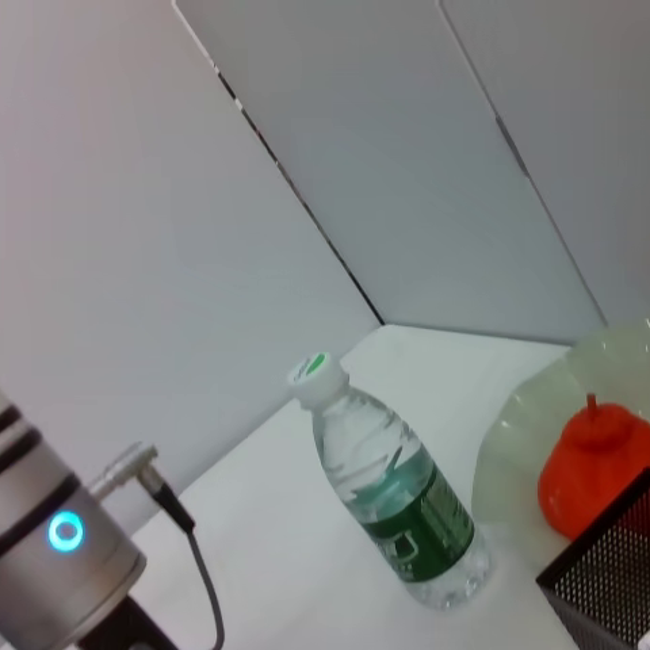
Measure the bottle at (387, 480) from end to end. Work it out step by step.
Actual size ~ 18.2 cm
Endpoints: (305, 361), (469, 598)
Size in the image = sqrt((469 - 305)**2 + (598 - 361)**2) = 288 px
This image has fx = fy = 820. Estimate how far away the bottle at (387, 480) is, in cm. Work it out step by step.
Distance from the camera = focal length * actual size / size in the image = 820 * 18.2 / 288 = 51.8 cm
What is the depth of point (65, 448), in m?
0.85
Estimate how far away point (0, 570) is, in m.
0.33
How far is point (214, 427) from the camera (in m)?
0.92
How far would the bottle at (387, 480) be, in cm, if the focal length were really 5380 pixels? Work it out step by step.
Distance from the camera = focal length * actual size / size in the image = 5380 * 18.2 / 288 = 340.0 cm
